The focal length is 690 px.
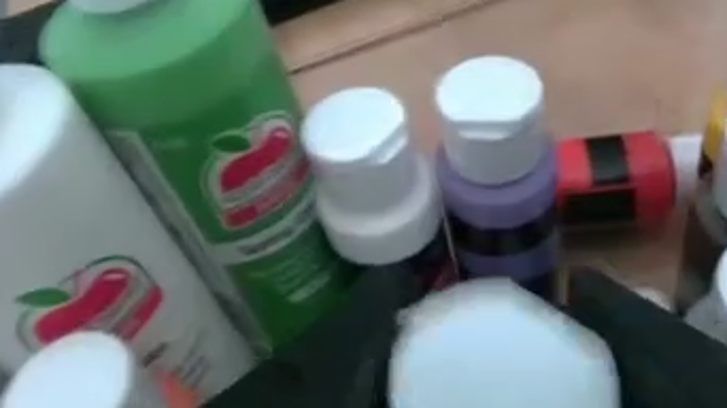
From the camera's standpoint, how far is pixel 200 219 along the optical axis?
16.6cm

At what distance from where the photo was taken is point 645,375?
0.074m

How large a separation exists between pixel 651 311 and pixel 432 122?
0.224 m

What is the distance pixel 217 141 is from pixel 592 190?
0.114m

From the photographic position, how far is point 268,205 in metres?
0.171

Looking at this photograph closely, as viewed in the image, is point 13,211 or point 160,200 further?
point 160,200

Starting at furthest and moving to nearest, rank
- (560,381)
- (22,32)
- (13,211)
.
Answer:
(22,32) → (13,211) → (560,381)

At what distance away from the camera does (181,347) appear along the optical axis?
172 mm

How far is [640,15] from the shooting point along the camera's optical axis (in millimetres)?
319

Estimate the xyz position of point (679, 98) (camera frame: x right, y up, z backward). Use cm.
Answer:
(13.4, 4.5, -28.2)

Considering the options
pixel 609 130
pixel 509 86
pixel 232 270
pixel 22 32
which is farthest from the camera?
pixel 22 32

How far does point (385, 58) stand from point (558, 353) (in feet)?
0.919

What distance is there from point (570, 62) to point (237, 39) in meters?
0.207

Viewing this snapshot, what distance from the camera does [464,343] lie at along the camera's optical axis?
0.076 meters

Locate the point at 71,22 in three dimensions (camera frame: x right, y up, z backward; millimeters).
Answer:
(-60, 38, -144)

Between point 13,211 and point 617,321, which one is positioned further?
point 13,211

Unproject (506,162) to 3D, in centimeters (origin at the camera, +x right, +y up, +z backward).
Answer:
(3.2, 0.9, -15.0)

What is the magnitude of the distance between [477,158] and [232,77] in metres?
0.055

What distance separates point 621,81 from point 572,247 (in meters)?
0.094

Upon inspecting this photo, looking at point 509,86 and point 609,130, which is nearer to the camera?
point 509,86

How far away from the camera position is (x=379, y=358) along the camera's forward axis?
0.263 ft

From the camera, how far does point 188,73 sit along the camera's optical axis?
5.54 inches

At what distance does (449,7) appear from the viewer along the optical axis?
35.7 centimetres
